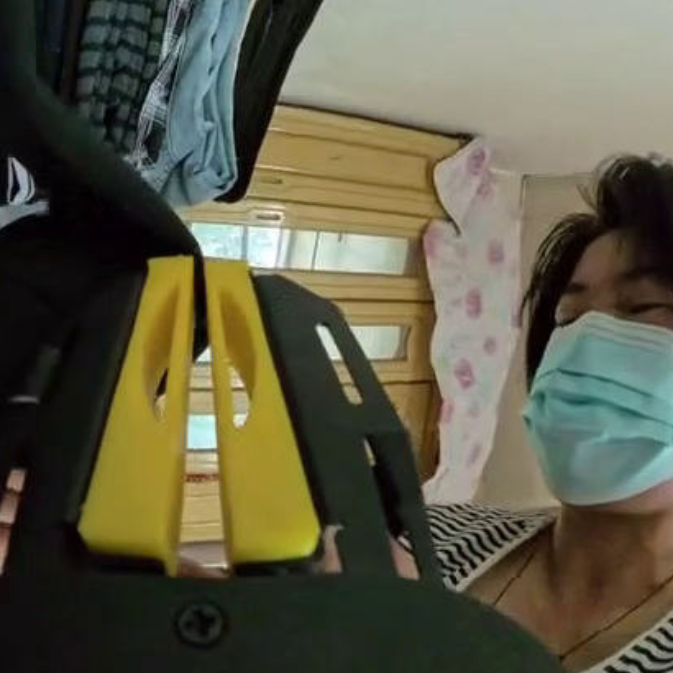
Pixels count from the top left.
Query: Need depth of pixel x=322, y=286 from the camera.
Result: 2304 millimetres.
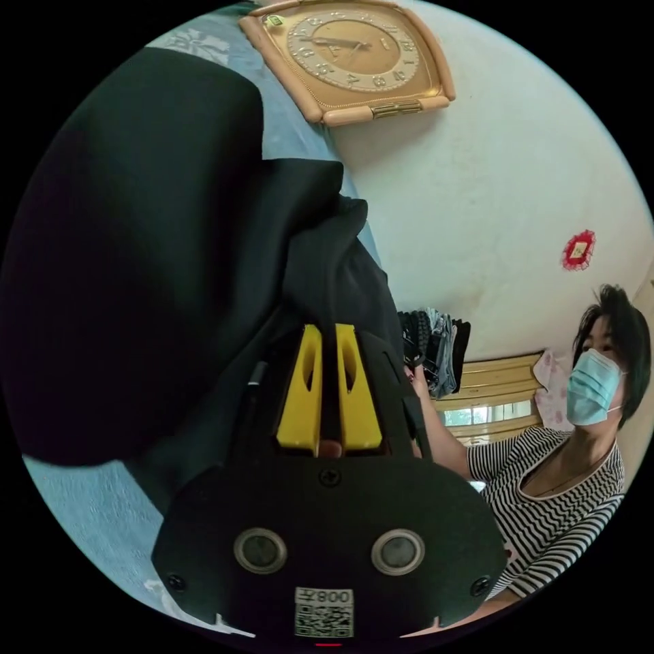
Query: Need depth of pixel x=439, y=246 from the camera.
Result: 746 millimetres.
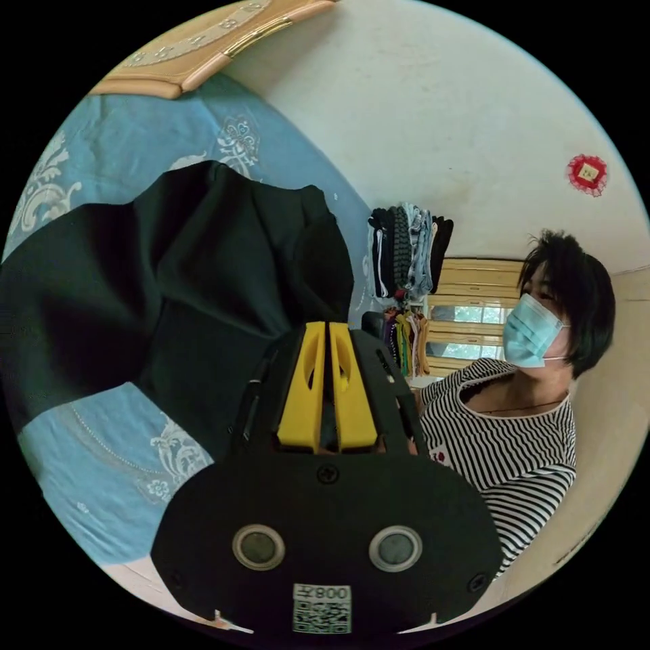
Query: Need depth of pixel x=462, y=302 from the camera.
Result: 1929 millimetres.
